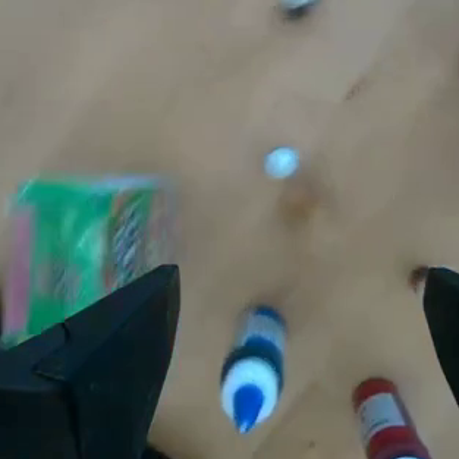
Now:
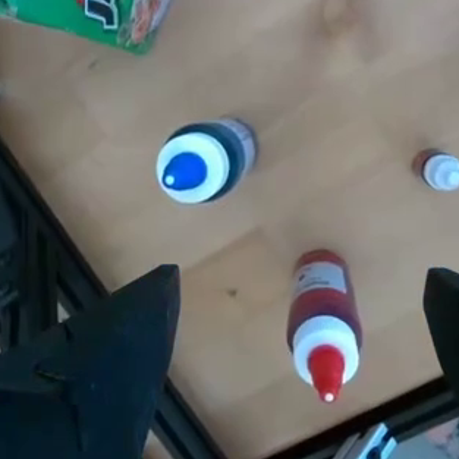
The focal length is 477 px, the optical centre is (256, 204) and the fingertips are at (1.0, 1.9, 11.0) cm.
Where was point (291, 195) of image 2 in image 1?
[326, 346]
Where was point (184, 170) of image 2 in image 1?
[247, 407]
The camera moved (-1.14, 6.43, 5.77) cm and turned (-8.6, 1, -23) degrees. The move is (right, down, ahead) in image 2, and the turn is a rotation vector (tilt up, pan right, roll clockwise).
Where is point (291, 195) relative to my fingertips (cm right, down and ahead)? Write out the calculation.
In image 1: (326, 346)
Lens distortion: small
Without the rotation = (326, 346) rotated by (8.6, -1, 23) degrees = (271, 286)
Parallax in y = 286 - 195 = 91 px
Pixels from centre = 286 - 204 = 82 px
Depth = (focal length * move down - pixels from centre * move ahead) / parallax = (477 * 6.43 - 82 * 5.77) / 91 = (3067.11 - 473.14) / 91 = 2593.97 / 91 = 28.5 cm
Right of the camera = (x - centre x) * depth / focal length = (291 - 256) * 28.5 / 477 = 2.1 cm
Down from the camera = (y - centre y) * depth / focal length = (195 - 204) * 28.5 / 477 = -0.5 cm
From the fingertips = (right, down, depth) - fingertips = (2.1, -0.5, 28.5) - (1.0, 1.9, 11.0) = (1.1, -2.4, 17.5) cm
Between the fingers? no
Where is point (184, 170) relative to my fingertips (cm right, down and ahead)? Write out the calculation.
In image 1: (247, 407)
Lens distortion: small
Without the rotation = (247, 407) rotated by (8.6, -1, 23) degrees = (178, 309)
Parallax in y = 309 - 170 = 139 px
Pixels from centre = 309 - 204 = 105 px
Depth = (focal length * move down - pixels from centre * move ahead) / parallax = (477 * 6.43 - 105 * 5.77) / 139 = (3067.11 - 605.85) / 139 = 2461.26 / 139 = 17.7 cm
Right of the camera = (x - centre x) * depth / focal length = (184 - 256) * 17.7 / 477 = -2.7 cm
Down from the camera = (y - centre y) * depth / focal length = (170 - 204) * 17.7 / 477 = -1.3 cm
From the fingertips = (right, down, depth) - fingertips = (-2.7, -1.3, 17.7) - (1.0, 1.9, 11.0) = (-3.7, -3.2, 6.7) cm
Between the fingers? no
